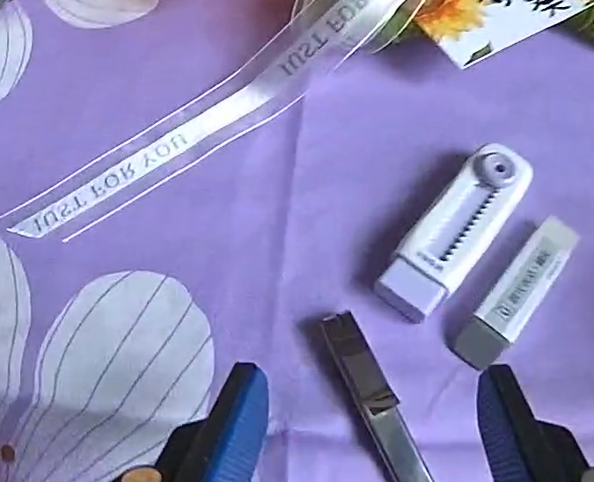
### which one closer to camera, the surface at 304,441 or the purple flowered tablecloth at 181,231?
surface at 304,441

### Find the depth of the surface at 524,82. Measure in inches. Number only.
9.1

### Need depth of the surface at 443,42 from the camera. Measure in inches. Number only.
8.2

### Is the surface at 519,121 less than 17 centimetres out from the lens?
Nope.

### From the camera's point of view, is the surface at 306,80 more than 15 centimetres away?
Yep.

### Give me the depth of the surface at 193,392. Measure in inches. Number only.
6.4

